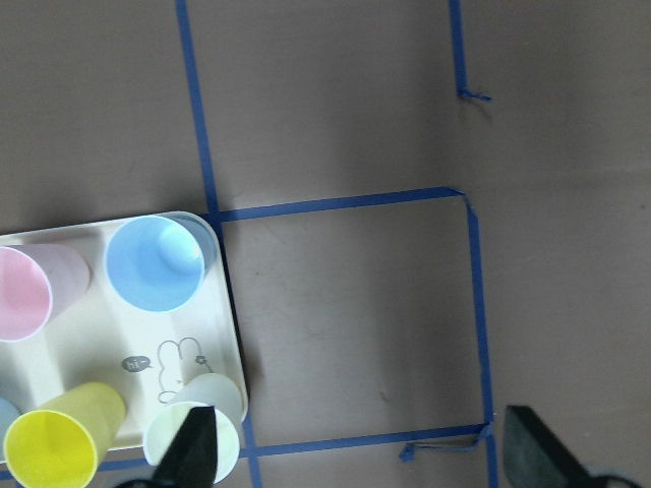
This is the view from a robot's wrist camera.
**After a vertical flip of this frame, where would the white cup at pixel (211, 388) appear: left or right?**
left

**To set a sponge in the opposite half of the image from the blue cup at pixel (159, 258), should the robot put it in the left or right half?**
right

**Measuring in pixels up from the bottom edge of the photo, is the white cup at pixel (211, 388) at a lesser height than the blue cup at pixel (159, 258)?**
yes

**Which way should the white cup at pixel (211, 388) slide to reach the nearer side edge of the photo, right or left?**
left

